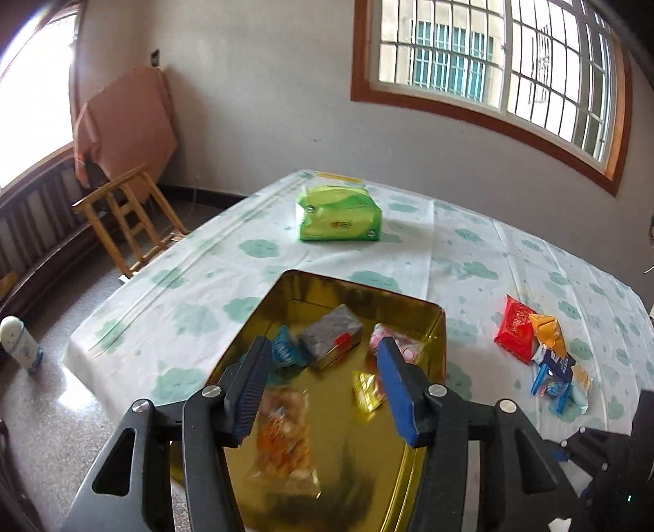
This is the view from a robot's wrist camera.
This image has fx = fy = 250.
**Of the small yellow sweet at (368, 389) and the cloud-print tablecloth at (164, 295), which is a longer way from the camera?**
The cloud-print tablecloth.

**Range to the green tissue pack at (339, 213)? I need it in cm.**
Approximately 38.6 cm.

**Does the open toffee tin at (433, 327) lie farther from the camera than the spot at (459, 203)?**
No.

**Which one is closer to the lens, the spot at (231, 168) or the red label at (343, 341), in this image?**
The red label at (343, 341).

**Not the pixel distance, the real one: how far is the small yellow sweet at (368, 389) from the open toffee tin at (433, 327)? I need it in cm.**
Approximately 9.9 cm.

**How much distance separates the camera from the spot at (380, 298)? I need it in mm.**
Approximately 258 mm.

